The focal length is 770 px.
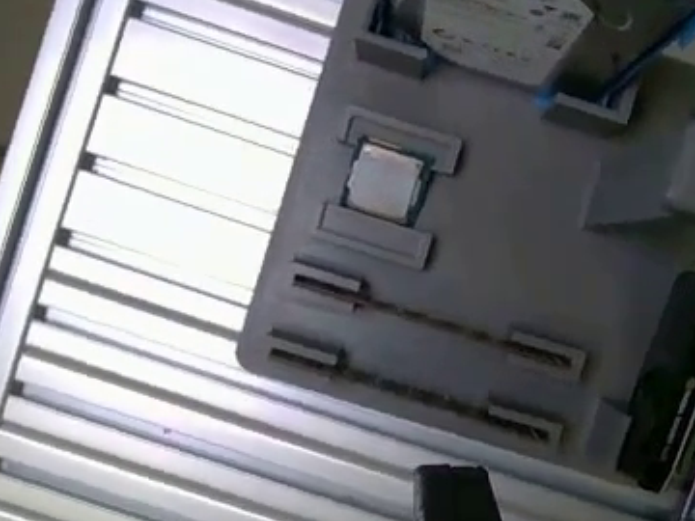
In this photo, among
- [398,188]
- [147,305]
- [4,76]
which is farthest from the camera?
[4,76]

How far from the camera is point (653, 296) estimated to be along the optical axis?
0.362 m

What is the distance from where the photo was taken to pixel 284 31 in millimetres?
378

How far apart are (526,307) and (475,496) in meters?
0.227

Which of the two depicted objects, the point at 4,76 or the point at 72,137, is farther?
the point at 4,76

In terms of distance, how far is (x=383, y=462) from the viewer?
37.9 centimetres

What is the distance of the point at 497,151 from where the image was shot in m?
0.365

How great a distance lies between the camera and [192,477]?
38.5 centimetres

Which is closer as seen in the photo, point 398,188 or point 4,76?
point 398,188

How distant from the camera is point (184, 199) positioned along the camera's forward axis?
0.384 meters

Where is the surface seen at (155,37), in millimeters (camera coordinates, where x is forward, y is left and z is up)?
(381, 93, 109)

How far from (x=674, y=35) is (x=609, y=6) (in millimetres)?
26

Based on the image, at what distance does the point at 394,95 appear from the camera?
36.7 cm

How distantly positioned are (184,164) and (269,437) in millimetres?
141

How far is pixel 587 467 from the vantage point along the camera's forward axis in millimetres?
366

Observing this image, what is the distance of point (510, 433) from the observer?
35.3cm

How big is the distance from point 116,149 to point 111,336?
0.092 meters

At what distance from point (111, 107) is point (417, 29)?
15.7 centimetres

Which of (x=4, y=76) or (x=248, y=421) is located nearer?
(x=248, y=421)

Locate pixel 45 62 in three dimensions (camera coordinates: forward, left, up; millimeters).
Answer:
(380, 145, 95)

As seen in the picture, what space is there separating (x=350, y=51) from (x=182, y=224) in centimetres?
11.8

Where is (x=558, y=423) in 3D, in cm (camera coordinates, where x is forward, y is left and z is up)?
(34.6, -9.8, -7.6)

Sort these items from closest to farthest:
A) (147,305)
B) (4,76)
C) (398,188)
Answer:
(398,188)
(147,305)
(4,76)
